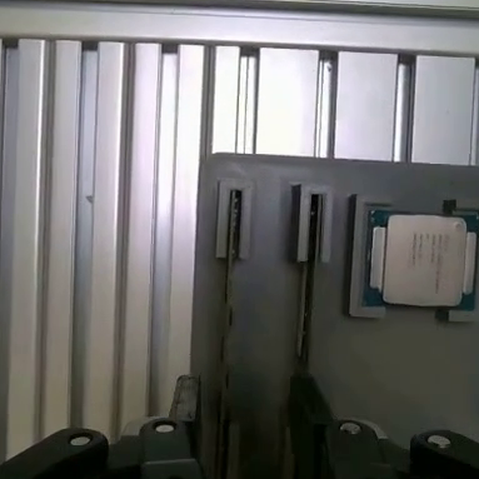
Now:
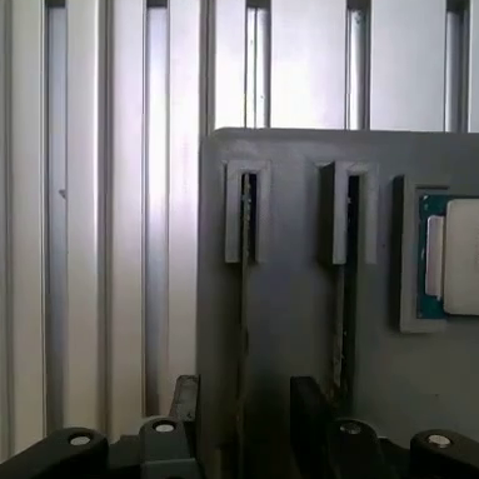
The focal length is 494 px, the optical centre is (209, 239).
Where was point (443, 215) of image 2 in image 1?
[385, 227]
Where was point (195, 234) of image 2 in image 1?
[194, 234]
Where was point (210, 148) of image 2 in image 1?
[208, 168]
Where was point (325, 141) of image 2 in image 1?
[297, 166]
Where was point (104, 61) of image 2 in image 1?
[126, 96]
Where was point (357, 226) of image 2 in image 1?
[316, 233]
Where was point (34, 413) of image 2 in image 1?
[61, 371]
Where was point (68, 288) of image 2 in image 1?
[92, 273]
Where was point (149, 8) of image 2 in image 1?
[163, 55]
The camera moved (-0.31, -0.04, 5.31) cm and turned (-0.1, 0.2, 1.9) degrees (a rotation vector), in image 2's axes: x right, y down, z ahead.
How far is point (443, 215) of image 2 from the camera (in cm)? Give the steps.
In image 1: (385, 227)
Lens distortion: small
Without the rotation = (385, 227) rotated by (0.1, -0.2, -1.9) degrees = (383, 220)
Shift in x = 383 - 443 = -60 px
Pixels from centre = 383 - 209 = 174 px
Depth = (focal length * move right - pixels from centre * move ahead) / shift = (494 * (-0.31) - 174 * 5.31) / (-60) = (-153.14 - 923.94) / (-60) = -1077.08 / (-60) = 18.0 cm
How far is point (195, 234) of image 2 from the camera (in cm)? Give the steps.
In image 1: (194, 234)
Lens distortion: small
Without the rotation = (194, 234) rotated by (0.1, -0.2, -1.9) degrees = (192, 234)
Shift in x = 192 - 195 = -3 px, too small to triangulate
Depth by eye: about 19.6 cm
